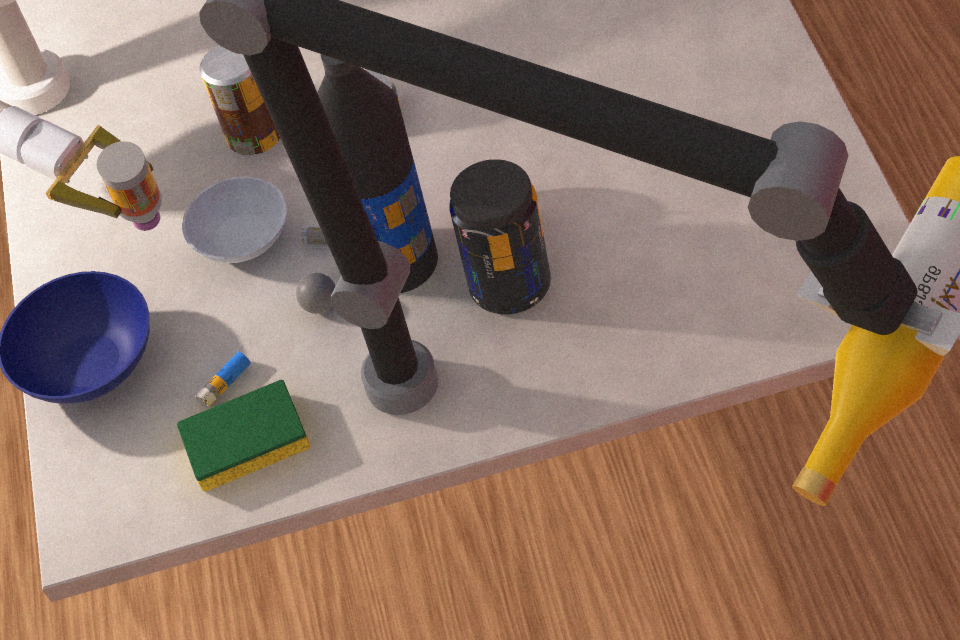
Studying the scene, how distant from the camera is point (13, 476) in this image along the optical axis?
2830 mm

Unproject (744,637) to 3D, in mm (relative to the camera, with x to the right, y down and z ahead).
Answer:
(384, 461, 2476)

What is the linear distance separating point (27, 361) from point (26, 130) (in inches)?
9.54

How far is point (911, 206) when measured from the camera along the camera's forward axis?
2.90m

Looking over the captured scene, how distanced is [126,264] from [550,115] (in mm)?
783

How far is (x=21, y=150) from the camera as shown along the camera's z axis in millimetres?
1788

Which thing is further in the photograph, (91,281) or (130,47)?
(130,47)

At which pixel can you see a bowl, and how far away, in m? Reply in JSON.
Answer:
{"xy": [234, 219], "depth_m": 1.879}

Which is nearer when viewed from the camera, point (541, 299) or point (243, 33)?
point (243, 33)

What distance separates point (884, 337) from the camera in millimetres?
1336

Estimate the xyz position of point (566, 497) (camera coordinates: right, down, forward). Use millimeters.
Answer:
(135, 277, 2657)

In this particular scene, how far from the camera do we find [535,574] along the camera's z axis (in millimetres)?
2585

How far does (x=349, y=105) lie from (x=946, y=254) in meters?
0.57

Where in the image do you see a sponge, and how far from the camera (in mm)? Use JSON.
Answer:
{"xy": [243, 435], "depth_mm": 1677}

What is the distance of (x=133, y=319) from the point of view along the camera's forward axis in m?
1.79

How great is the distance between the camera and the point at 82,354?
1796 mm

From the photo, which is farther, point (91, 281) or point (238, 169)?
point (238, 169)

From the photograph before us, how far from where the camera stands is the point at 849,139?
5.995 ft

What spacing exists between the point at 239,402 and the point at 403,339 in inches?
7.51
